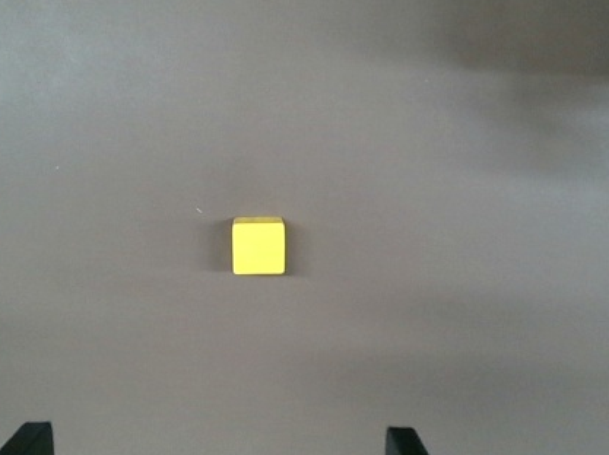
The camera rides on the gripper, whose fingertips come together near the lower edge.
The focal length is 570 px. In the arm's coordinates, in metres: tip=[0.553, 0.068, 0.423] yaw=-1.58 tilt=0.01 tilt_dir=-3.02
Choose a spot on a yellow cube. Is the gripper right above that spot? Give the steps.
Yellow cube: pixel (256, 234)
Where the gripper would land: (246, 248)
Offset right in the image ≈ 0.010 m
Offset up in the image ≈ 0.013 m
Image right, in the arm's axes = (cos(yaw), sin(yaw)) = (cos(-1.58), sin(-1.58)) = (-0.009, -1.000)
Image up, in the arm's axes = (-sin(yaw), cos(yaw)) = (1.000, -0.009)
Move = offset right × image right + offset up × image up = 0.010 × (-0.009, -1.000) + 0.013 × (1.000, -0.009) = (0.013, -0.010) m
Goal = tip + move = (0.553, 0.068) + (0.013, -0.010) = (0.566, 0.058) m
Distance to move = √(0.013² + (-0.010)²) = 0.016 m
Lined up (within 0.02 m)? 0.016 < 0.02, so yes
